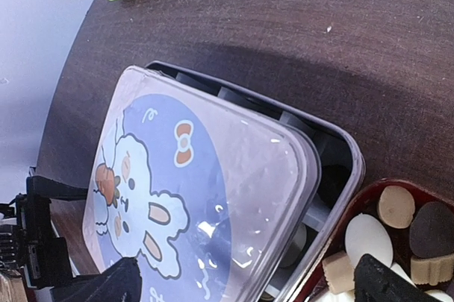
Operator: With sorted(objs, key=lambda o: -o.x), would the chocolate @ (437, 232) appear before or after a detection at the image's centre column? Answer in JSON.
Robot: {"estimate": "before"}
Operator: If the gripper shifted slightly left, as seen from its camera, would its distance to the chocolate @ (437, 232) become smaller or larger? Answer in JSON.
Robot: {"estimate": "larger"}
